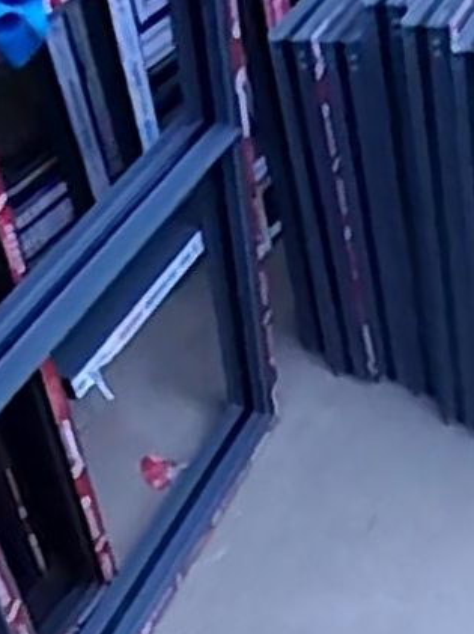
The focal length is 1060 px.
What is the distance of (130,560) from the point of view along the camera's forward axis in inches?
62.17

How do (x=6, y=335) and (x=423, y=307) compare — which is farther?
(x=423, y=307)

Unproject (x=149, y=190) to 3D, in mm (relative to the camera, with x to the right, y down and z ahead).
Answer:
(-110, -160, 1353)

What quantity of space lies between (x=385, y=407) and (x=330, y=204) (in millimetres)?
398

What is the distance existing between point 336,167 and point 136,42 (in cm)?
41.4

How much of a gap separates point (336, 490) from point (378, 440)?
5.43 inches

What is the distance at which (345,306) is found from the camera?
1.843m

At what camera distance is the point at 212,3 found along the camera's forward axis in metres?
1.336

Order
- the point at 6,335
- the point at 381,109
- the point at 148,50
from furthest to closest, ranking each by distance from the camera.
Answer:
1. the point at 148,50
2. the point at 381,109
3. the point at 6,335

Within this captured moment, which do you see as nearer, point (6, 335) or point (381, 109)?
point (6, 335)

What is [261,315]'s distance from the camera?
5.448 ft

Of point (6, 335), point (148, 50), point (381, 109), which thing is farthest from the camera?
point (148, 50)

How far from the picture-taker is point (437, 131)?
5.108 ft

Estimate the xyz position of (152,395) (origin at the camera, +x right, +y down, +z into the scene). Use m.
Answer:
(-0.142, 0.133, 1.788)

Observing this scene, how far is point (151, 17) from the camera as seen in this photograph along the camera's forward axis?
1.745 metres

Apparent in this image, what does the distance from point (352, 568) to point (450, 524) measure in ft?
0.623

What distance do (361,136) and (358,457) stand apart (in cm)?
53.5

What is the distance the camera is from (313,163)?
1660 millimetres

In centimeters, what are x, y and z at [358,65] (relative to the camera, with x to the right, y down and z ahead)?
(17.5, -35.9, 152.3)

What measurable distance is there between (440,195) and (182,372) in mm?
529

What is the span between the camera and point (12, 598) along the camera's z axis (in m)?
1.168

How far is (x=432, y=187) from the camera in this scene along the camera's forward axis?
1.643 meters

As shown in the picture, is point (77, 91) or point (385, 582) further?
point (77, 91)
